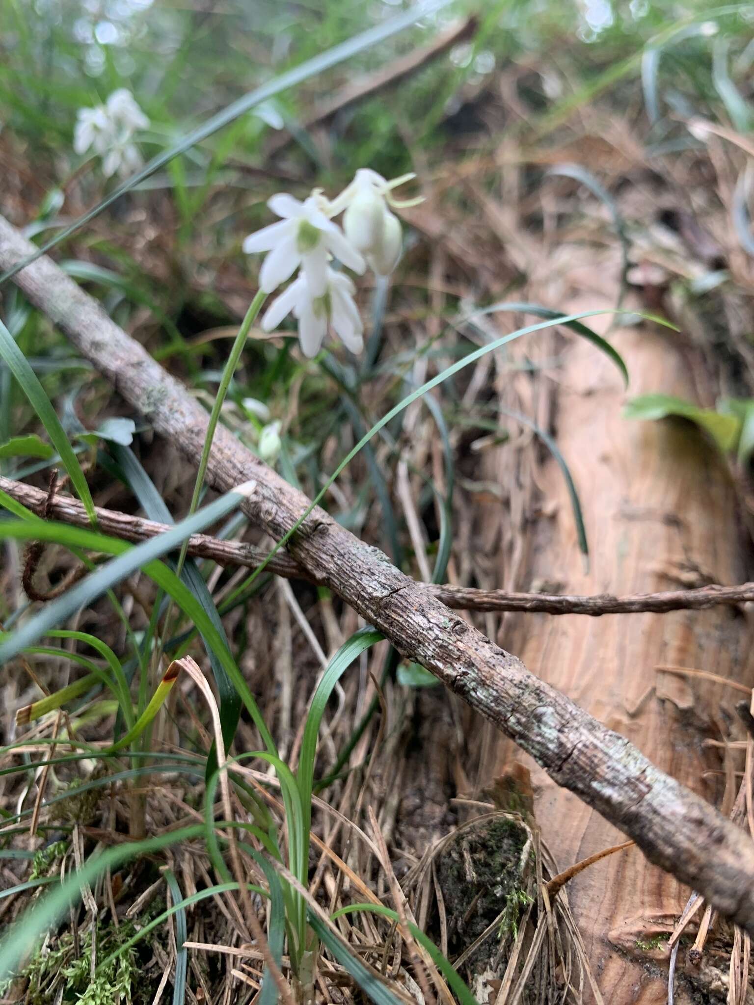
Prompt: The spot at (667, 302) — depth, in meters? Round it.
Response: The spot at (667, 302) appears at a camera distance of 0.18 meters.

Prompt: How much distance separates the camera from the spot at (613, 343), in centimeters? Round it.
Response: Measured from the camera, the spot at (613, 343) is 18 centimeters away.

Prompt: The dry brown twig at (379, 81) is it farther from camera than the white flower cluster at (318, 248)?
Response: Yes

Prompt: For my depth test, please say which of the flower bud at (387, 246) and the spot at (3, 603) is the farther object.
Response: Between the flower bud at (387, 246) and the spot at (3, 603), the one lying at greater depth is the spot at (3, 603).

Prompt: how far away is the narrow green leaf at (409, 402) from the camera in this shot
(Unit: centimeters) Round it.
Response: Along the camera's viewing axis, the narrow green leaf at (409, 402) is 9 centimeters out.

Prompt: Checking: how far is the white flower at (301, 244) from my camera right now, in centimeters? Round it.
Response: The white flower at (301, 244) has a depth from the camera of 10 centimeters.

